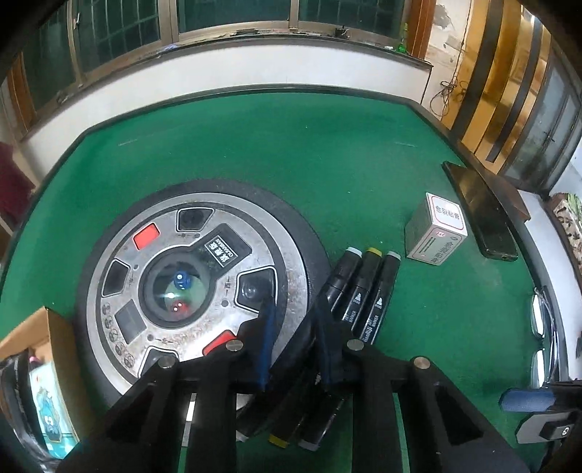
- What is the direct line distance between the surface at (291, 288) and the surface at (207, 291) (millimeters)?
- 58 millimeters.
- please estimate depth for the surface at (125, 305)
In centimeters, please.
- 13.1 centimeters.
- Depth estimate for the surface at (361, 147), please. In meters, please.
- 0.253 meters.
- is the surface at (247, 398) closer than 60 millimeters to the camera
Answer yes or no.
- No.
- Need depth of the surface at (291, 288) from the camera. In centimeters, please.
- 14.8 centimeters.
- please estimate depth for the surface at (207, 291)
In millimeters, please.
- 144 millimeters.
